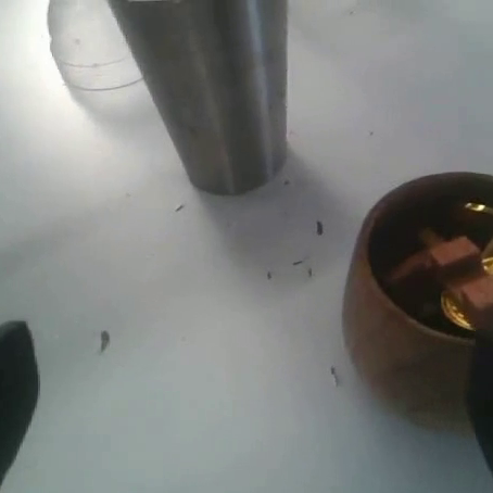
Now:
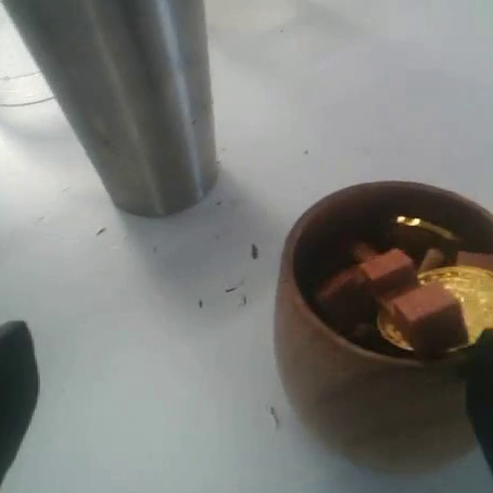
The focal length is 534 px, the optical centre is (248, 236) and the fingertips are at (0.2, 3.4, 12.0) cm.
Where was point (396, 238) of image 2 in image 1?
[463, 223]
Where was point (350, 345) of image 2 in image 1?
[419, 326]
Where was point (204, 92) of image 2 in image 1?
[282, 82]
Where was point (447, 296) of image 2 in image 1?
out of view
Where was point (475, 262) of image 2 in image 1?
out of view
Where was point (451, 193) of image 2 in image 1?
out of view
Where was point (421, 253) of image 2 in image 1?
[486, 239]
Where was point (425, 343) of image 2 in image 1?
[488, 326]
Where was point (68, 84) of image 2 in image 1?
[162, 80]
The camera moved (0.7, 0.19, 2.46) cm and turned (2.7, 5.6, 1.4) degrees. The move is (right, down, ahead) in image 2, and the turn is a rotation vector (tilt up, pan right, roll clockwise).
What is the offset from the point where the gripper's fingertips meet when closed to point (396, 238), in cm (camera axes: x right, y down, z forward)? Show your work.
Match in image 1: (463, 223)
Lens distortion: small
With the camera's turn undone = (463, 223) rotated by (-2.7, -5.6, -1.4) degrees = (404, 244)
Shift in x = 404 - 396 = 8 px, too small to triangulate
Depth ≈ 17.1 cm
Right of the camera = (x - centre x) · depth / focal length = (396 - 248) · 17.1 / 534 = 4.7 cm
Down from the camera = (y - centre y) · depth / focal length = (238 - 236) · 17.1 / 534 = 0.1 cm
Offset = (right, down, depth) - fingertips = (4.7, 0.1, 17.1) - (0.2, 3.4, 12.0) = (4.5, -3.3, 5.1) cm
Would the fingertips close on that exact spot? no
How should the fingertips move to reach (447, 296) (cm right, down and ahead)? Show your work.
Match in image 1: out of view, so can't triangulate
Depth ≈ 12.6 cm
Right of the camera = (x - centre x) · depth / focal length = (447 - 248) · 12.6 / 534 = 4.7 cm
Down from the camera = (y - centre y) · depth / focal length = (296 - 236) · 12.6 / 534 = 1.4 cm
Offset = (right, down, depth) - fingertips = (4.7, 1.4, 12.6) - (0.2, 3.4, 12.0) = (4.5, -2.0, 0.6) cm
Would the fingertips close on that exact spot? maybe
